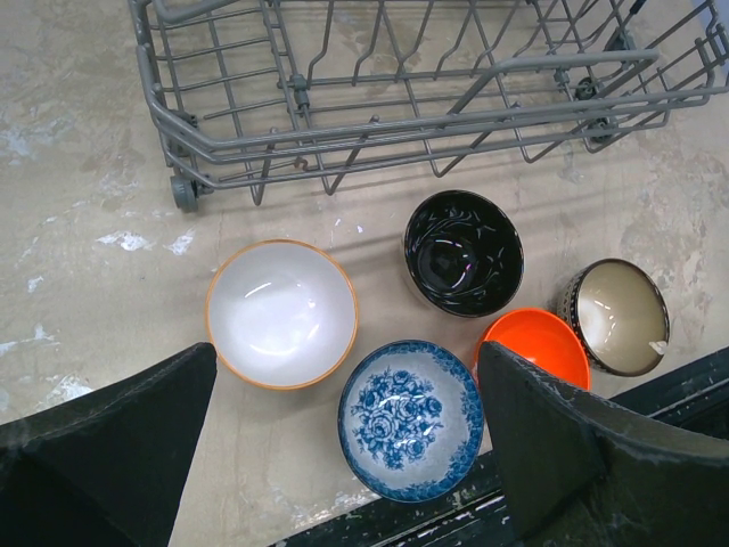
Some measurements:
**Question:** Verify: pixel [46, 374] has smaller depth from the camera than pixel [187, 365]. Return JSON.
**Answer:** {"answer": false}

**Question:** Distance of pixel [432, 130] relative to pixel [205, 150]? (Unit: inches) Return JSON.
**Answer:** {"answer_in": 5.8}

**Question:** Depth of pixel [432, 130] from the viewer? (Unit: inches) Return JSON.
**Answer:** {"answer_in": 11.8}

